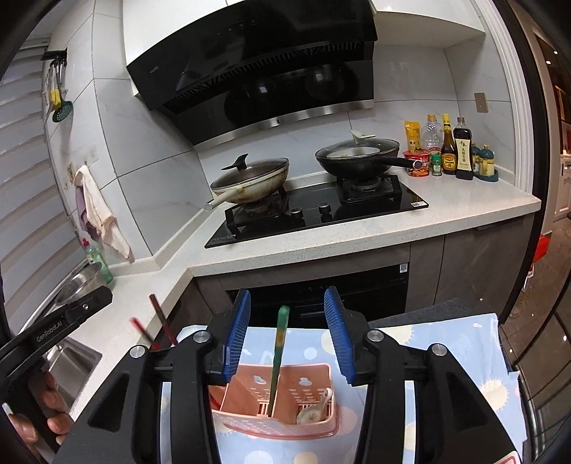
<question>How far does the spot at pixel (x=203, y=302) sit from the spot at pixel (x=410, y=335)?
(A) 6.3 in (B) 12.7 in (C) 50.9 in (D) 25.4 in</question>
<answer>D</answer>
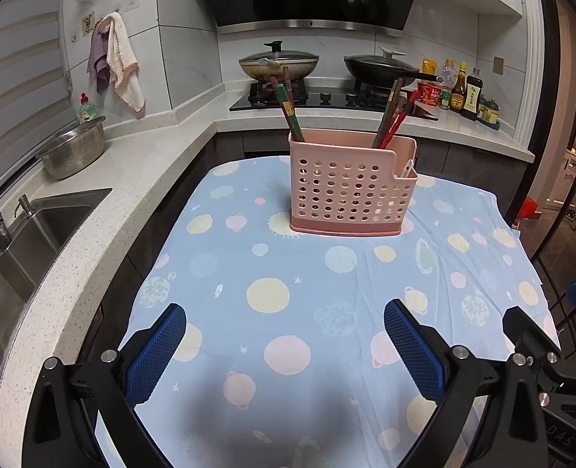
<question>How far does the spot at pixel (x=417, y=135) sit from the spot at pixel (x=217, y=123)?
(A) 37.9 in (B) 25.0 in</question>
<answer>B</answer>
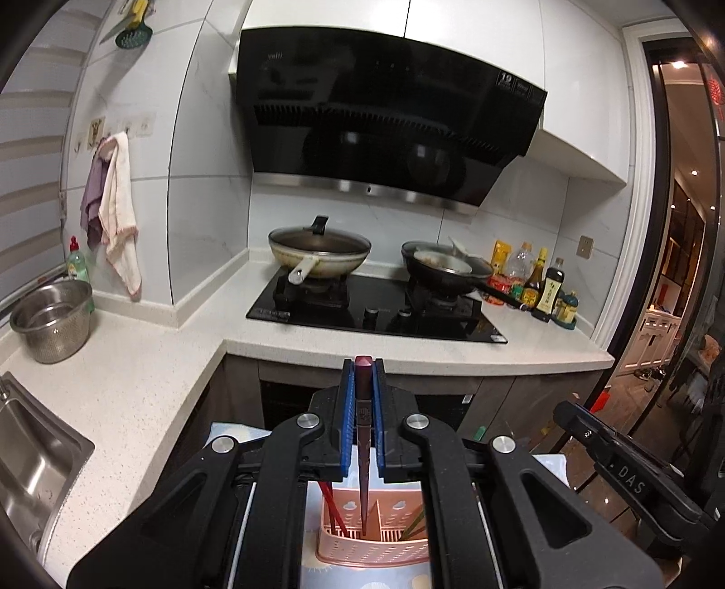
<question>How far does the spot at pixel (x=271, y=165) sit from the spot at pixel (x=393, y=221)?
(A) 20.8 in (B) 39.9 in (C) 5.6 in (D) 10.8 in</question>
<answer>A</answer>
